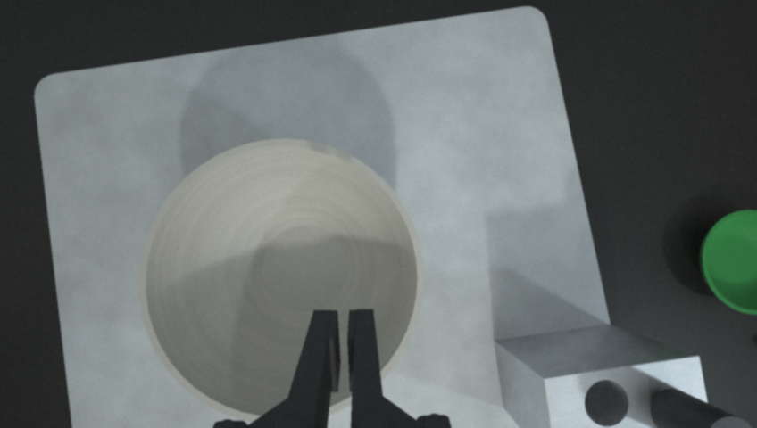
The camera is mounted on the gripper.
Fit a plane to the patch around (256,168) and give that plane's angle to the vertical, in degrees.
18 degrees
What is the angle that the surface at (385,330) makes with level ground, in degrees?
68 degrees
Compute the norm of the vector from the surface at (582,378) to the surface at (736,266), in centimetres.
19.5 cm
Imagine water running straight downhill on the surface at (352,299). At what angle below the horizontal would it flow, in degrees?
39 degrees
